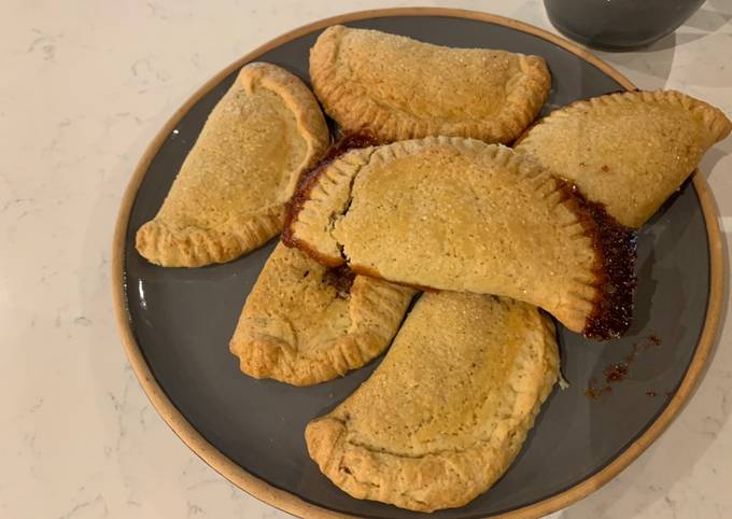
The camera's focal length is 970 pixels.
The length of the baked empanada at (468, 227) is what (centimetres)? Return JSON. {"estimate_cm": 14.5}
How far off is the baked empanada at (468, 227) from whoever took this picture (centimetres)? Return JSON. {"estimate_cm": 40.6}
